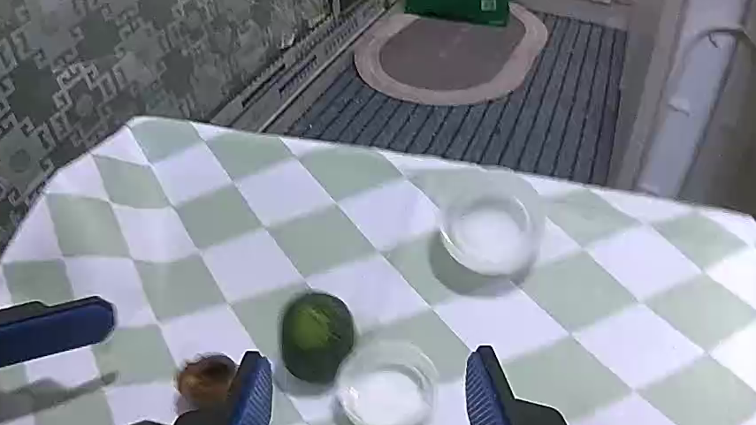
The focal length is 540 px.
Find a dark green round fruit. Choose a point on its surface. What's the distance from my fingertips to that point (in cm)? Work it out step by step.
Where the fingertips would meet: pixel (372, 369), depth ≈ 12.9 cm
Dark green round fruit: pixel (316, 323), depth ≈ 17.0 cm
Ahead = object depth - fingertip depth = 17.0 - 12.9 = 4.1 cm
Right of the fingertips ≈ -1.7 cm
Down from the fingertips ≈ -0.3 cm
Total distance = √(ahead² + right² + down²) = √(4.1² + (-1.7)² + (-0.3)²) = 4.4 cm
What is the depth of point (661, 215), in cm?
20.0
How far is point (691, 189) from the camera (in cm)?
49.0
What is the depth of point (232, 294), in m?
0.206
